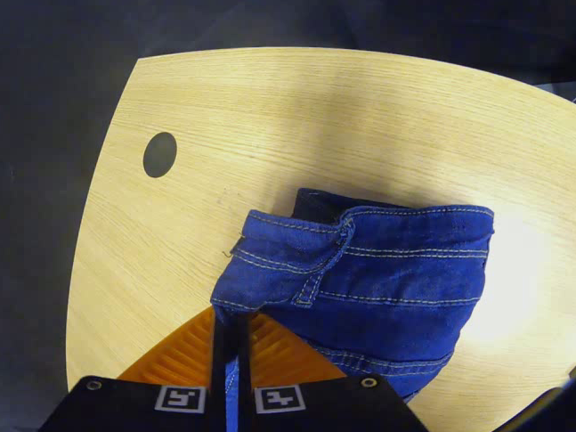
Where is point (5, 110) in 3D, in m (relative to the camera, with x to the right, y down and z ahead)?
(-0.291, -0.122, 0.168)

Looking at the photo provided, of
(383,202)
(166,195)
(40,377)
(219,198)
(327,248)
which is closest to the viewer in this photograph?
(327,248)

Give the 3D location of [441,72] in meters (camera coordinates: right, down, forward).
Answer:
(0.124, -0.114, 0.168)

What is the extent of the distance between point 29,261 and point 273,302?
352 mm

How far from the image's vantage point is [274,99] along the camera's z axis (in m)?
0.226

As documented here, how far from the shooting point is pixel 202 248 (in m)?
0.247

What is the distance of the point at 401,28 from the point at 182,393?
2.500 feet

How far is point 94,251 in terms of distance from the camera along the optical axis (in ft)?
1.066

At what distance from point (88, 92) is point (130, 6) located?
15.8 centimetres

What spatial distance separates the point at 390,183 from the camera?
0.186m

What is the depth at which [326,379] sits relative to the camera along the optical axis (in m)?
0.084

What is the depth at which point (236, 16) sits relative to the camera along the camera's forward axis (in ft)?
1.183

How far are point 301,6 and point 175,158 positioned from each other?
16.06 inches

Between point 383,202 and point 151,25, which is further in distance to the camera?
point 151,25

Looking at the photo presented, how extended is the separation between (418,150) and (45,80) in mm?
380

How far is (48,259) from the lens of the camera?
0.975 ft

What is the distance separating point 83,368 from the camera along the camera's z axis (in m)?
0.346

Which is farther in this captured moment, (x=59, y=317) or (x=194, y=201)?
(x=59, y=317)

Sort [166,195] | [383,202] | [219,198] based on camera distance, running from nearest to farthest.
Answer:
[383,202], [219,198], [166,195]

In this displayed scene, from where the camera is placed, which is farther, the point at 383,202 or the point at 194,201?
the point at 194,201

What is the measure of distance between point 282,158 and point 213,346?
16.4 cm

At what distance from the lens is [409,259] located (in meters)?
0.155

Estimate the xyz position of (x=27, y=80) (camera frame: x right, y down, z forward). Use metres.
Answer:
(-0.274, -0.165, 0.176)
